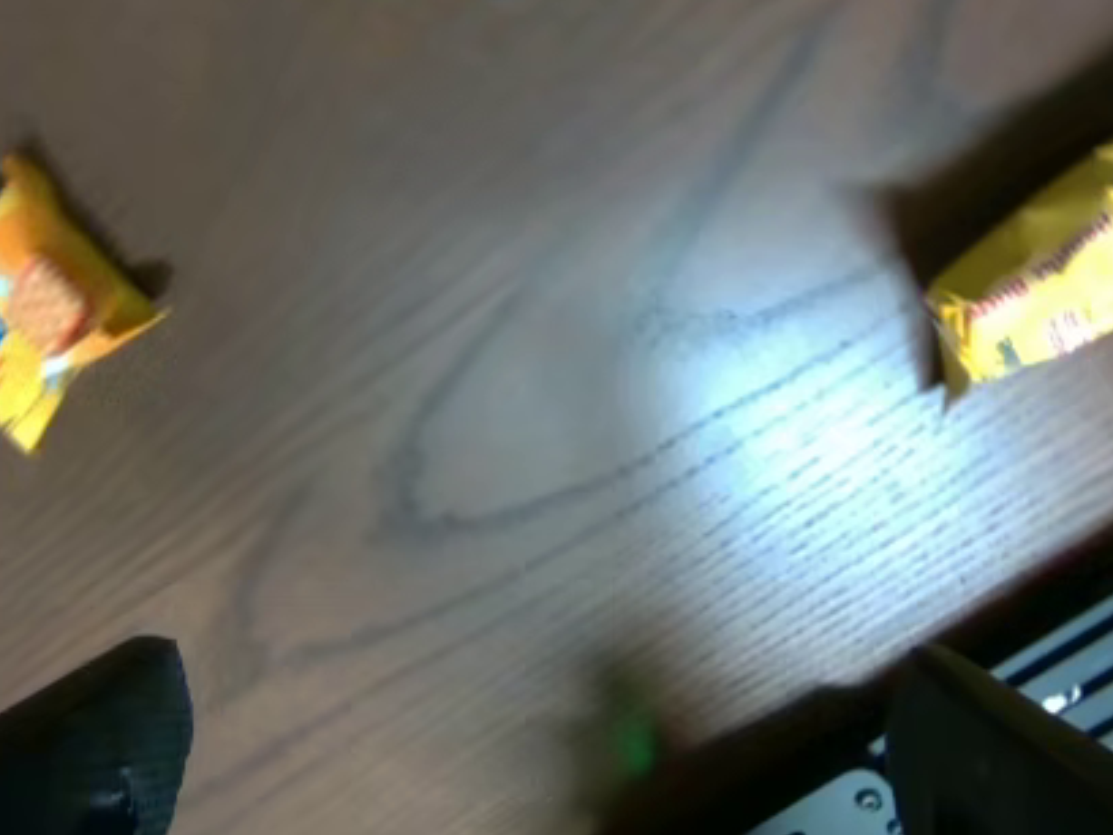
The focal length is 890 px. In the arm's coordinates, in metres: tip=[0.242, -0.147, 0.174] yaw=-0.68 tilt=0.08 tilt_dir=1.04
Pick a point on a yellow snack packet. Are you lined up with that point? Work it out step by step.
Yellow snack packet: pixel (20, 305)
Going straight down, the gripper lands at: (537, 260)
Offset right in the picture ≈ -0.146 m
Offset up in the picture ≈ -0.009 m
Picture right, in the arm's axes = (cos(yaw), sin(yaw)) = (cos(-0.68), sin(-0.68)) = (0.778, -0.629)
Picture up, in the arm's axes = (-sin(yaw), cos(yaw)) = (0.629, 0.778)
Move = offset right · picture right + offset up · picture up = -0.146 · (0.778, -0.629) + (-0.009) · (0.629, 0.778) = (-0.119, 0.085) m
Goal = tip + move = (0.242, -0.147) + (-0.119, 0.085) = (0.123, -0.062) m
Distance to move = √((-0.119)² + 0.085²) = 0.146 m
Lined up (within 0.02 m)? 0.146 ≥ 0.02, so no
